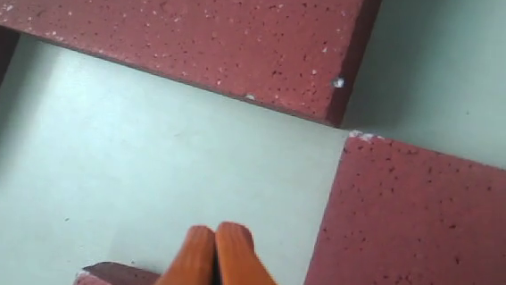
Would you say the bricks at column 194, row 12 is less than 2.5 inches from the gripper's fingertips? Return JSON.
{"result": false}
